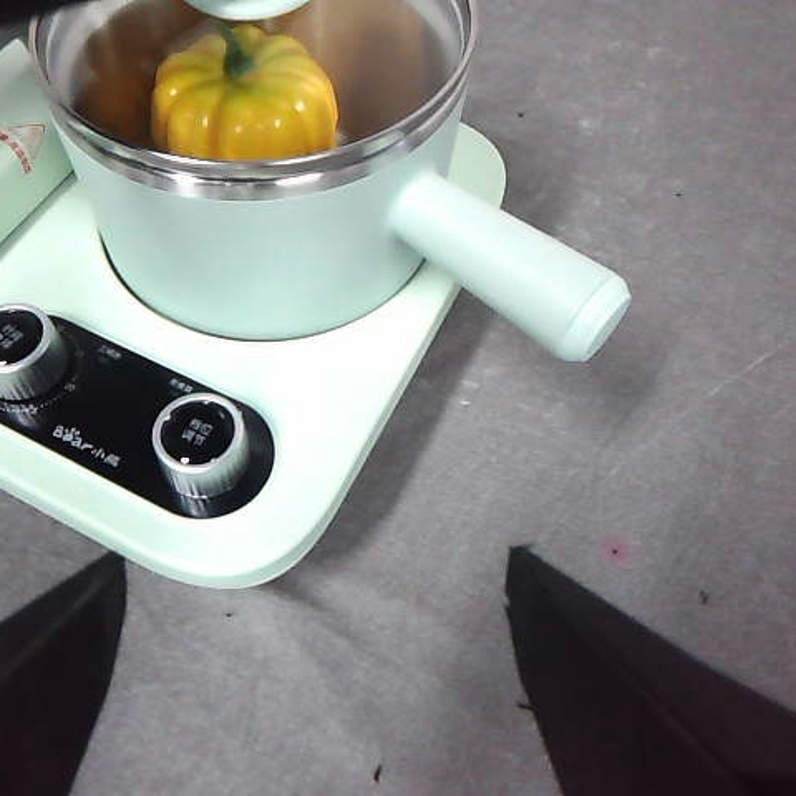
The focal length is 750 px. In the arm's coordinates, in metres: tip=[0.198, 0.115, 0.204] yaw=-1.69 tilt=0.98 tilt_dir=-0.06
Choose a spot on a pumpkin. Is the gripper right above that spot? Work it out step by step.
Pumpkin: pixel (242, 87)
Going straight down, the gripper lands at: (351, 767)
Error right in the picture ≈ -0.036 m
Error up in the picture ≈ 0.234 m
Picture right, in the arm's axes = (cos(yaw), sin(yaw)) = (cos(-1.69), sin(-1.69)) = (-0.119, -0.993)
Picture up, in the arm's axes = (-sin(yaw), cos(yaw)) = (0.993, -0.119)
Move = error right * picture right + error up * picture up = -0.036 * (-0.119, -0.993) + 0.234 * (0.993, -0.119) = (0.237, 0.008) m
New position = tip + move = (0.198, 0.115) + (0.237, 0.008) = (0.435, 0.123) m
Length of the move = sqrt(0.237^2 + 0.008^2) = 0.237 m
Lined up (within 0.02 m)? 0.237 >= 0.02, so no
